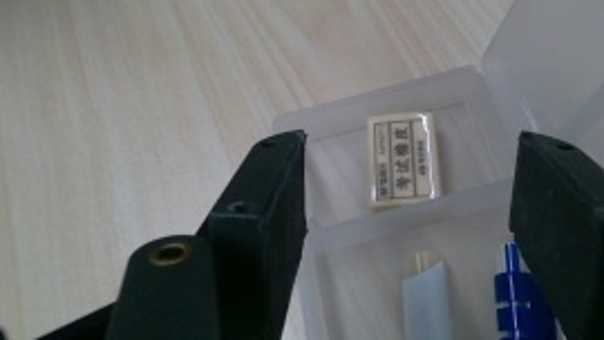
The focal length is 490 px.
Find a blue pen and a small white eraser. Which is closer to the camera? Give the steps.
Blue pen: pixel (524, 316), depth ≈ 13.3 cm
Small white eraser: pixel (403, 144), depth ≈ 16.2 cm
Compare the depths: 13.3 < 16.2
Closer: blue pen
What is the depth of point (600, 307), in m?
0.071
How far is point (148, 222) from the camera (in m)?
0.173
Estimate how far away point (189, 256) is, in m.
0.065
